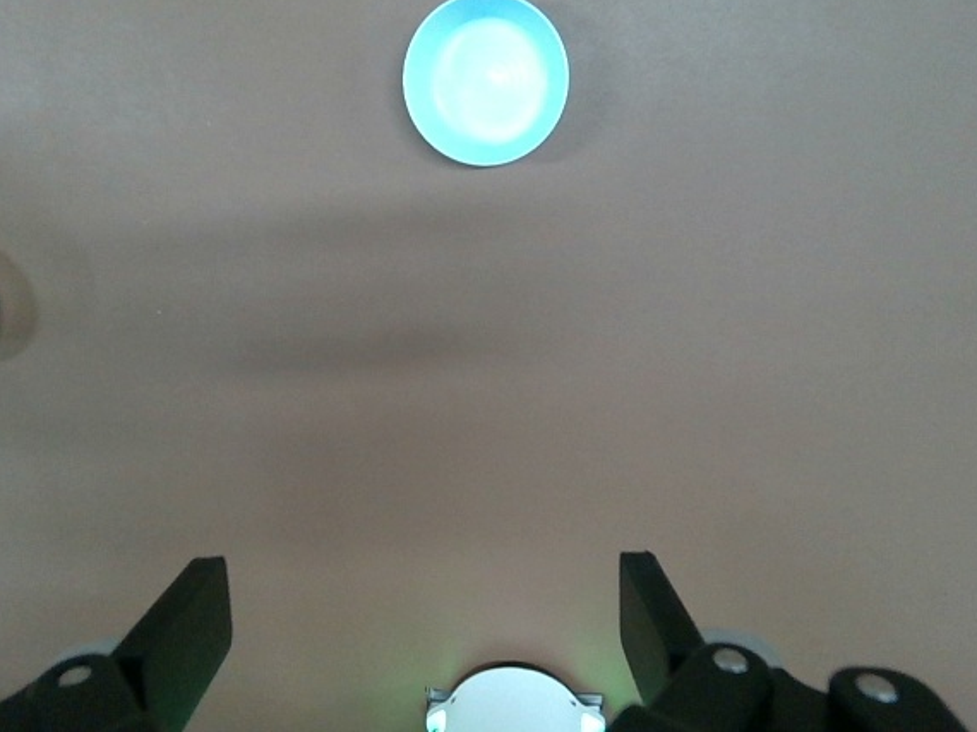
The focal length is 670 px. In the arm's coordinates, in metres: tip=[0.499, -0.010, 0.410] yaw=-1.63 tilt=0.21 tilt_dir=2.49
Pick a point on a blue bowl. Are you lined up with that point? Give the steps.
Blue bowl: pixel (485, 64)
Where the gripper would land: (509, 252)
Offset right in the picture ~ -0.018 m
Offset up in the picture ~ 0.148 m
Picture right, in the arm's axes = (cos(yaw), sin(yaw)) = (cos(-1.63), sin(-1.63)) = (-0.059, -0.998)
Picture up, in the arm's axes = (-sin(yaw), cos(yaw)) = (0.998, -0.059)
Move = offset right * picture right + offset up * picture up = -0.018 * (-0.059, -0.998) + 0.148 * (0.998, -0.059) = (0.149, 0.009) m
New position = tip + move = (0.499, -0.010) + (0.149, 0.009) = (0.648, -0.001) m
Distance to move = sqrt(0.149**2 + 0.009**2) = 0.149 m
Lined up (within 0.02 m)? 0.149 >= 0.02, so no
